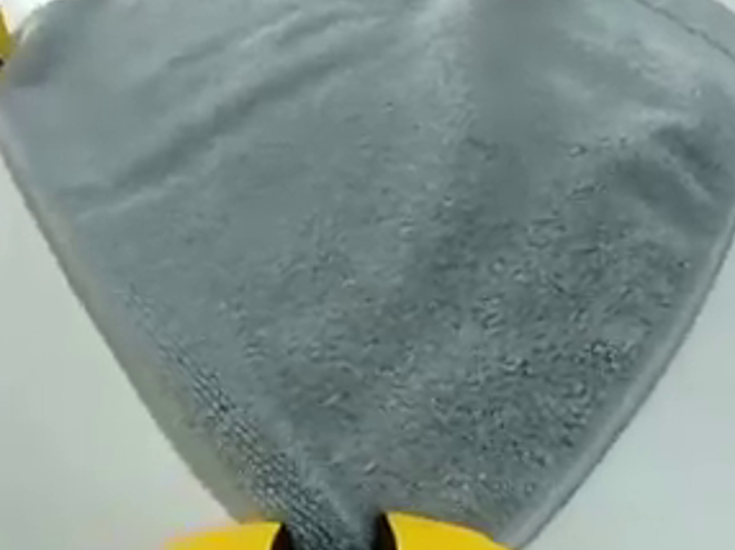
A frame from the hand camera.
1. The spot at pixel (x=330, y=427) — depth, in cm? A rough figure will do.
Approximately 13 cm.
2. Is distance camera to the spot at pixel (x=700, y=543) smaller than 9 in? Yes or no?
Yes.
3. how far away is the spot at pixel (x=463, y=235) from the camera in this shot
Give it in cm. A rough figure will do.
16 cm from the camera.
